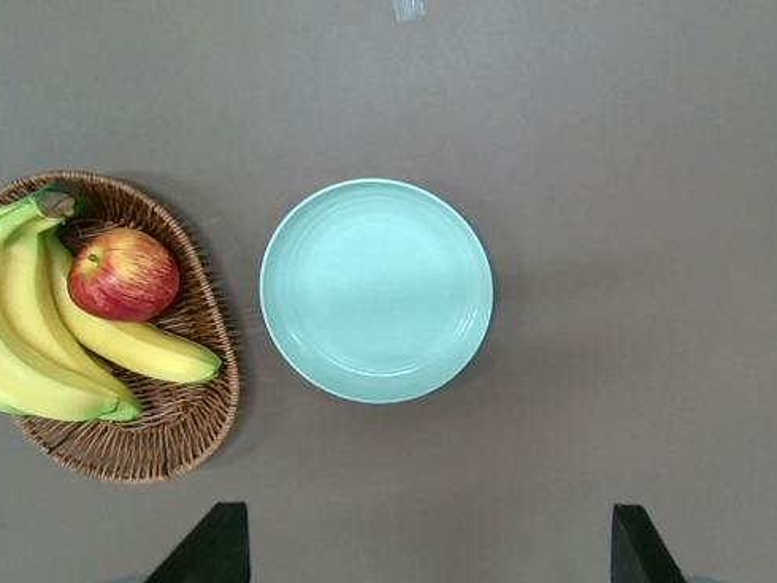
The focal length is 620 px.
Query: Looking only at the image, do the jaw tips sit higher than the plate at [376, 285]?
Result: no
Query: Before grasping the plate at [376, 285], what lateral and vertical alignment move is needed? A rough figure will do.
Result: 0.07 metres left; 0.03 metres up
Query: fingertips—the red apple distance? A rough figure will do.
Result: 0.40 metres
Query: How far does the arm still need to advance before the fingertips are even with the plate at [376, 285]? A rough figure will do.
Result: 0.38 metres
